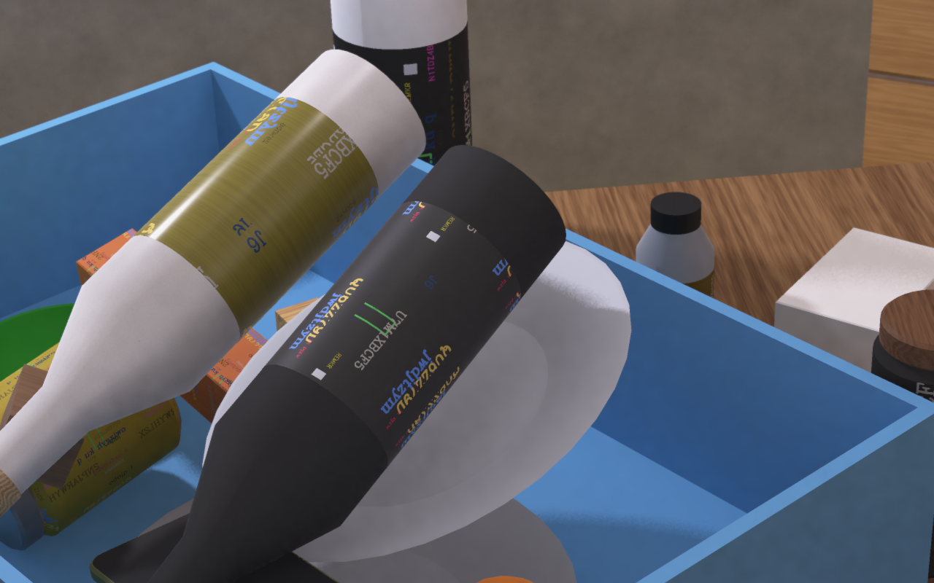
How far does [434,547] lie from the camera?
110.9cm

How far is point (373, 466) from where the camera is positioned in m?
0.977

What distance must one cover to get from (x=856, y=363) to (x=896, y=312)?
7.38 inches

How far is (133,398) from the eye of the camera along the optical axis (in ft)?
3.384

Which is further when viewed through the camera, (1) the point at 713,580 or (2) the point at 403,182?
(2) the point at 403,182

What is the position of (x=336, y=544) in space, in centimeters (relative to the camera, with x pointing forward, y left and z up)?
(100.2, 6.2, -12.2)

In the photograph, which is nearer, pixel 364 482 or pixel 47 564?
pixel 364 482

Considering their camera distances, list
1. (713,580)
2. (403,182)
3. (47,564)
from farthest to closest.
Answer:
(403,182) > (47,564) > (713,580)

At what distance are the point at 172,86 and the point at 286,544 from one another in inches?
19.53

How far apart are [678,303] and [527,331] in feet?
0.283

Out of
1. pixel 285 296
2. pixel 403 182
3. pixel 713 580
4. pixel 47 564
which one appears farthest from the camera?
pixel 285 296

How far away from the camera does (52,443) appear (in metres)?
1.016

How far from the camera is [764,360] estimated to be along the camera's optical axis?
1081mm

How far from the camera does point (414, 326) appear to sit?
0.984m

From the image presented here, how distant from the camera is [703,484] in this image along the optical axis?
1.156 metres

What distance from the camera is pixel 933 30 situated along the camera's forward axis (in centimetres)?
276.4

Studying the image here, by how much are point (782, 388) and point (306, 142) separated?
276 millimetres

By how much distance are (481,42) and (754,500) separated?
2.207 feet

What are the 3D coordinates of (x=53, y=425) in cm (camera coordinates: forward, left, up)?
(101.6, 20.1, -6.5)

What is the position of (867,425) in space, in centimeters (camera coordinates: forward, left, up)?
(104.0, -19.9, -6.7)

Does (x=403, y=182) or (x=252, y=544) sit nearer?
(x=252, y=544)

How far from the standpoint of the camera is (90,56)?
1675 millimetres

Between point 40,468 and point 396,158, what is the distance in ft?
0.810
